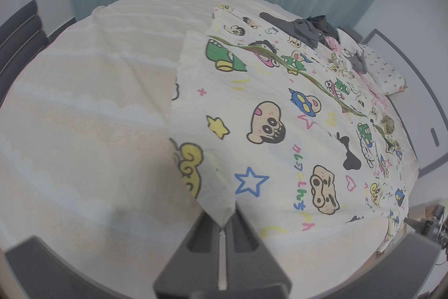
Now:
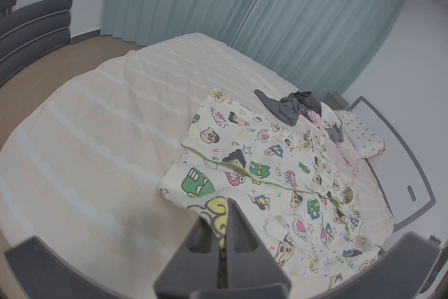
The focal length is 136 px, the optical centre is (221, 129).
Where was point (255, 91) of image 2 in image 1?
[261, 15]
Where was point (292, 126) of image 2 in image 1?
[313, 48]
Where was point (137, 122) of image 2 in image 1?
[110, 53]
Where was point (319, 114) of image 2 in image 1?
[338, 41]
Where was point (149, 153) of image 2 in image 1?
[127, 80]
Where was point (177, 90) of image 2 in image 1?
[162, 17]
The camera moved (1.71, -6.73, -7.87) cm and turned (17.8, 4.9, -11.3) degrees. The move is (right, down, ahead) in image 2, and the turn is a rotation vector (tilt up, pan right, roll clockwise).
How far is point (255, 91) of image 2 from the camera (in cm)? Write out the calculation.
In image 1: (261, 15)
Lens distortion: too large to triangulate
Depth by eye ≈ 55.8 cm
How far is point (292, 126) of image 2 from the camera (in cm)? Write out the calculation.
In image 1: (313, 48)
Lens distortion: too large to triangulate
Depth by eye ≈ 51.0 cm
